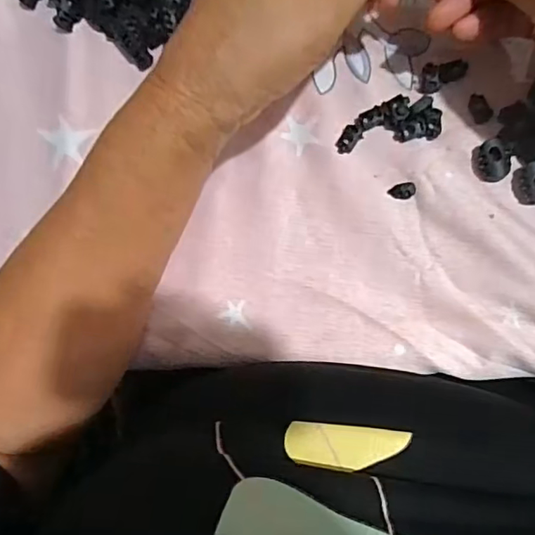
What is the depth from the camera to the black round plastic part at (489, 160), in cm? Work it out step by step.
Edge pixels: (491, 137), (491, 183)
Physical span parallel to the image plane ≈ 2.5 cm
Span in the image = 183 − 137 = 46 px
Focal length ≈ 540 px
Depth = focal length × physical span / span in the image = 540 × 2.5 / 46 = 29.3 cm
